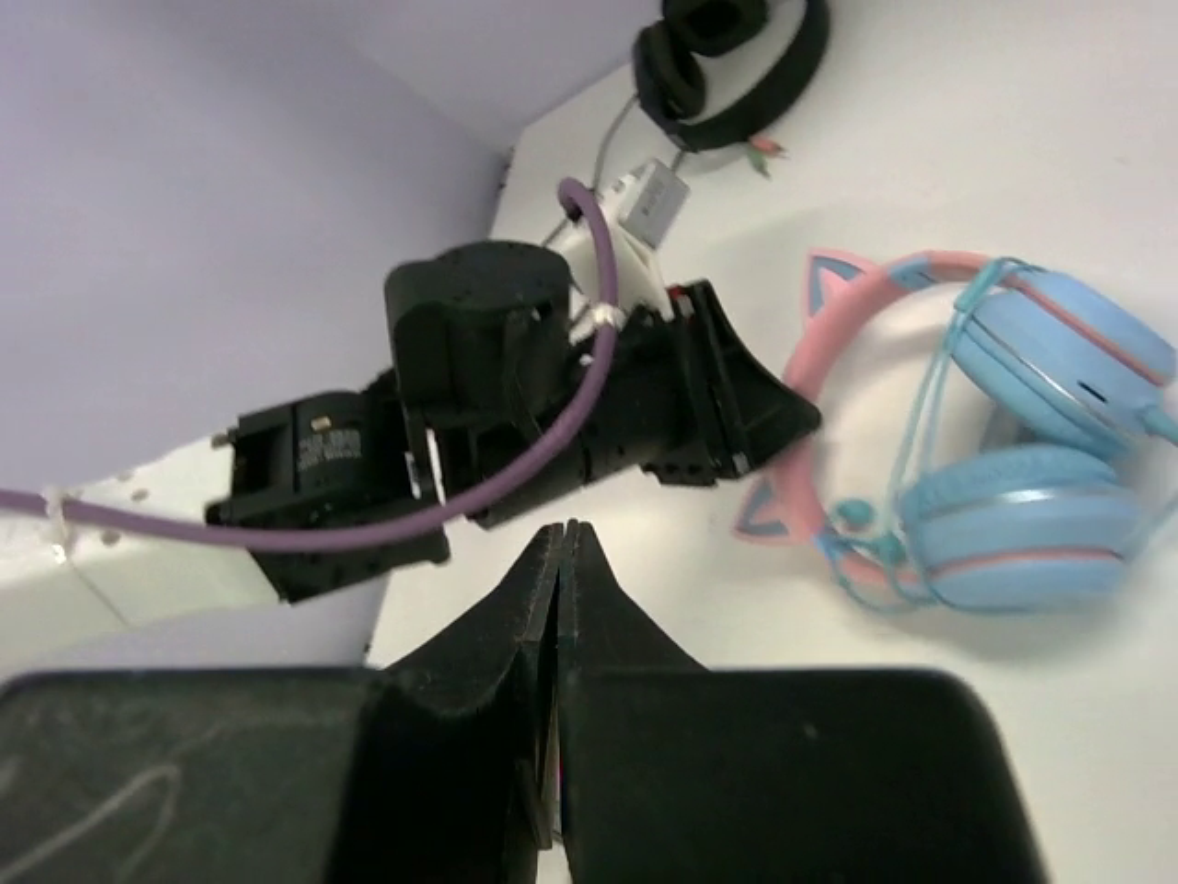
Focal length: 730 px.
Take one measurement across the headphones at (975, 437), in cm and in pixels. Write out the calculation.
Physical size ≈ 14.1 cm
Opposite edges: (949, 606), (1004, 261)
Apparent size = sqrt((1004 - 949)^2 + (606 - 261)^2) = 349 px
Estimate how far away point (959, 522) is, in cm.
28.1
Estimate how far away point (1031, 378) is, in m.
0.269
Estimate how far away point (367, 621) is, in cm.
82.5
